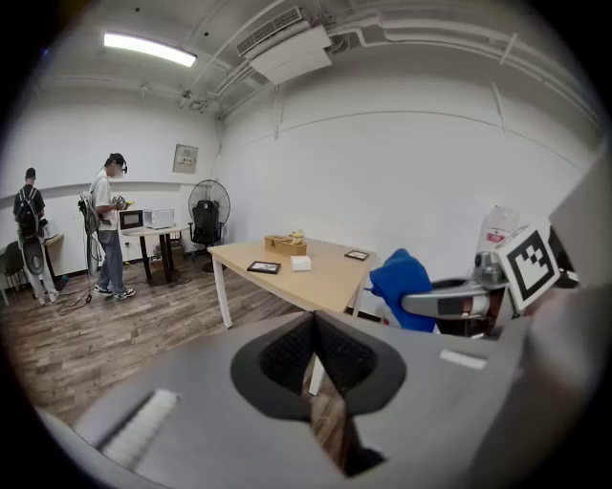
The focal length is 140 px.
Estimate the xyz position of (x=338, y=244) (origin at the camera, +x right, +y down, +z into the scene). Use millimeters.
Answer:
(306, 4, 1485)

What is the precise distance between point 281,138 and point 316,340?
225.2 centimetres

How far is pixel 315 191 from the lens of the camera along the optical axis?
5.076 ft

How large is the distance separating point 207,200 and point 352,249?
96.28 inches

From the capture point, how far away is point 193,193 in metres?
1.997

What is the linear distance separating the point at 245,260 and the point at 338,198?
107.1cm

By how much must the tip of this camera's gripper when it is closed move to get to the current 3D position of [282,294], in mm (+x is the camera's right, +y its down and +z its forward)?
(-113, 152, 444)

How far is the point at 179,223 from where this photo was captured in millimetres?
2391

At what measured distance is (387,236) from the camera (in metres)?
1.207

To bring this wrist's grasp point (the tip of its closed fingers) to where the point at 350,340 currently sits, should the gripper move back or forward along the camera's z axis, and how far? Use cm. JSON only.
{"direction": "back", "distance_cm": 4.4}

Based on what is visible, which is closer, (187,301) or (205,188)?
(187,301)

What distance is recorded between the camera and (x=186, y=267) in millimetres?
2012

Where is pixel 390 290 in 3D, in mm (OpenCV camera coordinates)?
(107, 62, 169)

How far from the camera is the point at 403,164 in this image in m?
1.038

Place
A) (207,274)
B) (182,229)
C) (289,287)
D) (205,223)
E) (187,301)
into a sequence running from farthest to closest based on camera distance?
(205,223)
(207,274)
(182,229)
(187,301)
(289,287)

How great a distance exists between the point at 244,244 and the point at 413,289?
1.179 m

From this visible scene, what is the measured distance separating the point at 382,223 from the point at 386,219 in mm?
55

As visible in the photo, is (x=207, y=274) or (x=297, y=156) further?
(x=207, y=274)

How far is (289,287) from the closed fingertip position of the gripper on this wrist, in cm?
47.4

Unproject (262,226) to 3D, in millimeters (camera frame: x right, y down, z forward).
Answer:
(-695, -253, 2097)

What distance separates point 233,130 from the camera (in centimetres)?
234.1

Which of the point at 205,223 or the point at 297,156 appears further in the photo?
the point at 205,223

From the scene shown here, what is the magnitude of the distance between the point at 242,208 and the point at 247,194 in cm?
27.2

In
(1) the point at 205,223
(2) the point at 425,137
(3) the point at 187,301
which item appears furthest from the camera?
(1) the point at 205,223

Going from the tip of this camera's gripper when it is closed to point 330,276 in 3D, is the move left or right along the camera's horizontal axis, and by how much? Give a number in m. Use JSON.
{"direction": "right", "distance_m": 0.099}

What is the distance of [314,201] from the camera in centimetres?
157.1

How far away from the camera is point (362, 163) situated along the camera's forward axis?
1227 millimetres
